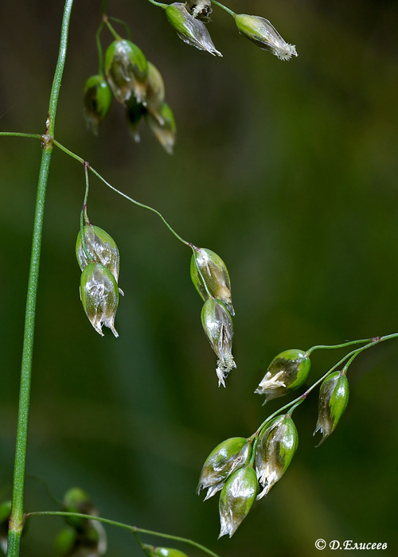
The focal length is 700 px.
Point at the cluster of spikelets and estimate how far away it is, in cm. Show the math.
Position in the image: (269, 441)
Endpoints: (220, 536), (334, 372)
Size in the image = sqrt((334 - 220)**2 + (536 - 372)**2) = 200 px
Actual size ~ 1.2 cm
Depth = focal length * actual size / size in the image = 700 * 1.2 / 200 = 4.2 cm
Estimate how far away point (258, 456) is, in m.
0.041
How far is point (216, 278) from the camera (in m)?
0.042
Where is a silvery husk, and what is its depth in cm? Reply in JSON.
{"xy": [219, 336], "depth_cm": 4.0}
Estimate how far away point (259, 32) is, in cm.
4.0
